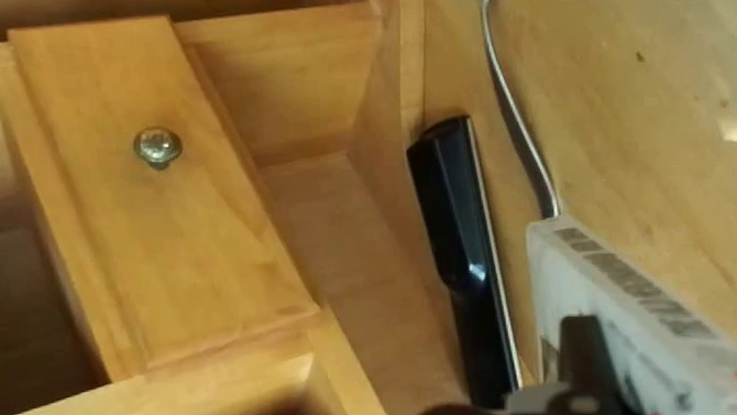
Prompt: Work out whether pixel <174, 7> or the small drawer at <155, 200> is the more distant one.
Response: pixel <174, 7>

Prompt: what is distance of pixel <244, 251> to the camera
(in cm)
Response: 40.3 cm

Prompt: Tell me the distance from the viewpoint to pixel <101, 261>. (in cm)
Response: 39.4 cm

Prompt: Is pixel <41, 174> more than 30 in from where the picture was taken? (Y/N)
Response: N

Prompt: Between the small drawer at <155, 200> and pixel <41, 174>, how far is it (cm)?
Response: 6.2 cm

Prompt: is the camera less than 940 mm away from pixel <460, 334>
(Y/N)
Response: Y

